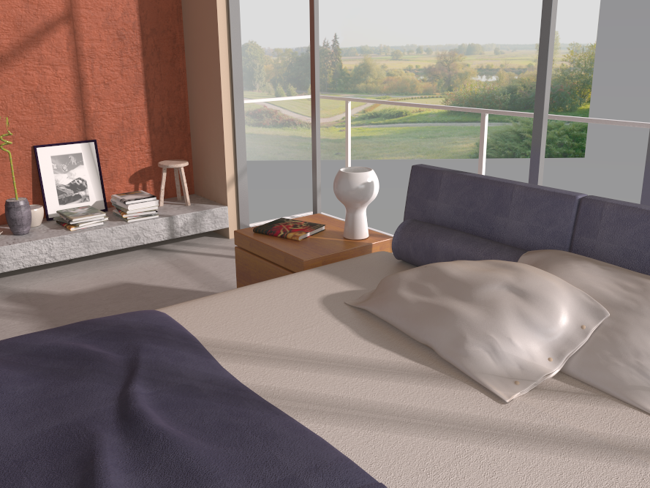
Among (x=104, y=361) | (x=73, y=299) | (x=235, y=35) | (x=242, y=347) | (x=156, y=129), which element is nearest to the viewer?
(x=104, y=361)

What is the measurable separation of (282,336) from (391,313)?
1.22 ft

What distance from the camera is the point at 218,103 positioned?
493 centimetres

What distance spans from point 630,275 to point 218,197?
3.68 m

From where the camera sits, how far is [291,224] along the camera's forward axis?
11.1 ft

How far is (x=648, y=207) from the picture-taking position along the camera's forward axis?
7.14 ft

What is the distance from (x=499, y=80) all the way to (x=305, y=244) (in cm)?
1956

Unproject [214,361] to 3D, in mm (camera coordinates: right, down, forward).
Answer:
(-338, 357, 1981)

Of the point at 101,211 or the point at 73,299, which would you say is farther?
the point at 101,211

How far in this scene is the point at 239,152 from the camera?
16.5 ft

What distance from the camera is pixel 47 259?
14.3 ft

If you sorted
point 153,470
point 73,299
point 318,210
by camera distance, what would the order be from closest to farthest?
1. point 153,470
2. point 73,299
3. point 318,210

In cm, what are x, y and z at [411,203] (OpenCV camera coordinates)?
(39, -18, 297)

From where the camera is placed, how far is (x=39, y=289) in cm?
416

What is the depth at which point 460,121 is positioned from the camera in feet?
70.6

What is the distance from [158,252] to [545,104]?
3.08m

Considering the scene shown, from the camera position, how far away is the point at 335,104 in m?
21.5

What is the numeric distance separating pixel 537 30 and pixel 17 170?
1932cm

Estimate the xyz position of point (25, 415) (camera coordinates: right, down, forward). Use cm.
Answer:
(-77, 44, 165)

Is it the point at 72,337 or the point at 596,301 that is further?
the point at 72,337

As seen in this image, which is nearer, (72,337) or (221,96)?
(72,337)

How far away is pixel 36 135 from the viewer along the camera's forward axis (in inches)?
184

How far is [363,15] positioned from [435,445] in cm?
2059
